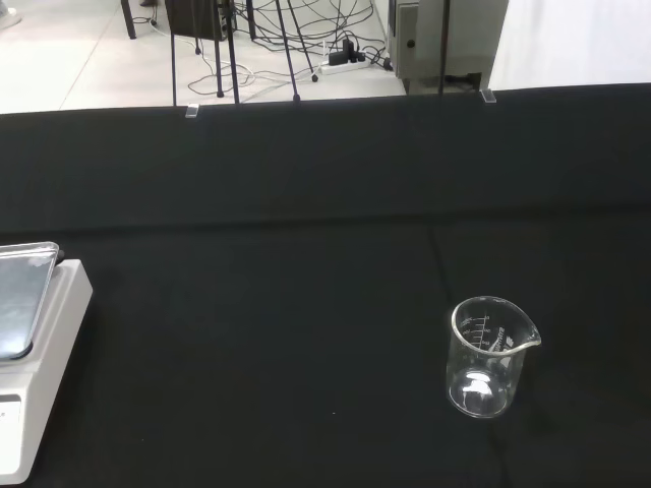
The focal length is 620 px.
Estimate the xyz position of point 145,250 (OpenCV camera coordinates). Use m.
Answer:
(-0.225, 0.007, 0.768)

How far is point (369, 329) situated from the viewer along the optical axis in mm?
663

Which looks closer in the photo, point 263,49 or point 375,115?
point 375,115

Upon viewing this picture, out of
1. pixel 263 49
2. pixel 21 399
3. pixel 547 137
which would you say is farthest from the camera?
pixel 263 49

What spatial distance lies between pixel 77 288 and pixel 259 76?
2.407 metres

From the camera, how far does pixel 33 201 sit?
847mm

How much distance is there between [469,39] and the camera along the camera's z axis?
8.129ft

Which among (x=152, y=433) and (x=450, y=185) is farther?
(x=450, y=185)

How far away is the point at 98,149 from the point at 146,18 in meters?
2.875

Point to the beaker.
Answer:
[488,356]

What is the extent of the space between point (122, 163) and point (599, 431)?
0.711m

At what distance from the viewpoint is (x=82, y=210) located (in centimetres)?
83.1

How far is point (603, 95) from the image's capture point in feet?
3.452

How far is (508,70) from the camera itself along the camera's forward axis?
185.4 cm

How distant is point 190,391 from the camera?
607mm

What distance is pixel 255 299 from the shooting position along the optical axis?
0.700m

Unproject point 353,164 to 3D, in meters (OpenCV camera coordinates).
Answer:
(0.037, -0.119, 0.908)

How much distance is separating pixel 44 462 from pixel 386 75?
2.602 metres
